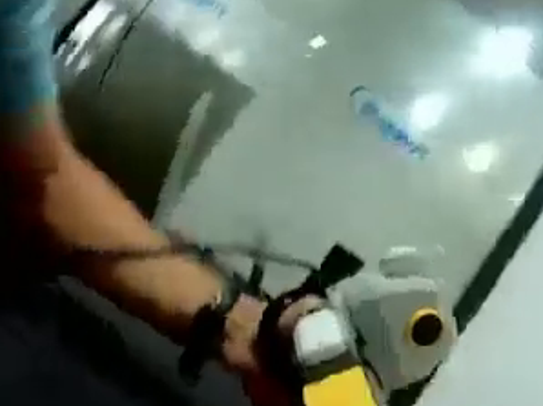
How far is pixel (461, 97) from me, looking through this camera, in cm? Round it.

about 92 cm

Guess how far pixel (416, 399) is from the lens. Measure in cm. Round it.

about 84 cm

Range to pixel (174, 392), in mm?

about 326 mm

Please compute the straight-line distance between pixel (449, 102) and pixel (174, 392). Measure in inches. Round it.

about 36 in

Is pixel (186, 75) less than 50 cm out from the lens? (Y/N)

N

